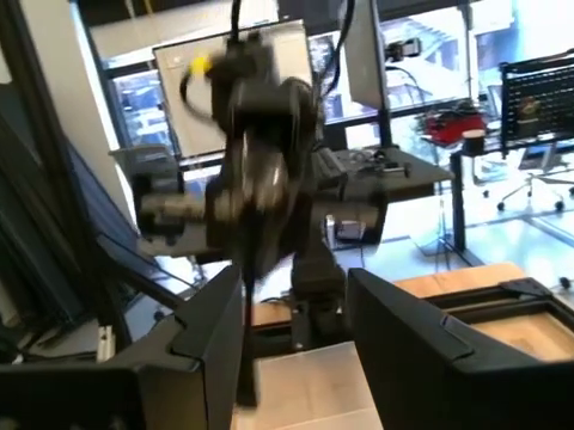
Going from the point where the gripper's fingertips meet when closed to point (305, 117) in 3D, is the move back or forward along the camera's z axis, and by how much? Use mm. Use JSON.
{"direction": "forward", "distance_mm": 164}

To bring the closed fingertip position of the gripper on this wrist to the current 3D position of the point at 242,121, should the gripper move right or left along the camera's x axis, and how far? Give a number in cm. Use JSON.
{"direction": "left", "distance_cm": 3.6}

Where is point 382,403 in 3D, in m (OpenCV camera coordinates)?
(0.020, 0.041, 0.084)

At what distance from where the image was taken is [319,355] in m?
0.568

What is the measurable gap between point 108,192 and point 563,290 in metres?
3.236

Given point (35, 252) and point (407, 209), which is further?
point (407, 209)

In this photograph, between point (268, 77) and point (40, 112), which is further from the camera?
point (40, 112)

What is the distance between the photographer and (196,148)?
314.7 cm

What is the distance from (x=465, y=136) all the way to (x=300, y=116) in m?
2.219

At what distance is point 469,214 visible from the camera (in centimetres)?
331.2

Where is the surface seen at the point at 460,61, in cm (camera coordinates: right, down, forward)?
(149.9, -132.9, 339.6)

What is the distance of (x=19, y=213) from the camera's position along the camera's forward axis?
97.57 inches

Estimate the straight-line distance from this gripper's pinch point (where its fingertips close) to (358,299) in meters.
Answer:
0.018

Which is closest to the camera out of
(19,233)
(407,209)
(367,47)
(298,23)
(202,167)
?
(367,47)

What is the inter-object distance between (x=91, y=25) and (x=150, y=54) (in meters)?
0.520

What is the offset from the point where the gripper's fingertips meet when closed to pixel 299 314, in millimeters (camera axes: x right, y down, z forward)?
(18, 168, 617)

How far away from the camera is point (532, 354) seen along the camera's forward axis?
0.578m

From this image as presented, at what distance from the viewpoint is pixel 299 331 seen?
679mm

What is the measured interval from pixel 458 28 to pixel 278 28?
157.7 centimetres

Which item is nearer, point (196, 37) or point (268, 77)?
point (268, 77)

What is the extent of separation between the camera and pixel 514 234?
9.293ft

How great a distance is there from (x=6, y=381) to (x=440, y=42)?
12.659ft

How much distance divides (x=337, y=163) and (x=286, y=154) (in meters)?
0.959

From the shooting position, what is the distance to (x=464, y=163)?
253.9 centimetres

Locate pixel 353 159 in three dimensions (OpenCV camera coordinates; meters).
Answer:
(0.214, -0.181, 1.273)

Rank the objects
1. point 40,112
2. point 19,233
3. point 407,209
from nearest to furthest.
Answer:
point 40,112
point 19,233
point 407,209

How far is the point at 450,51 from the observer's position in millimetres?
3367
